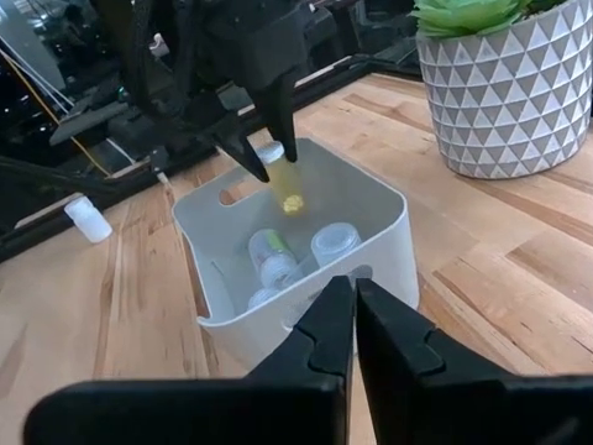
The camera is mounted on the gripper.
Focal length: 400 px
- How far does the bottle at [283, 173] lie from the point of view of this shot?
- 0.359 metres
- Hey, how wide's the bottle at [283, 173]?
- 0.029 metres
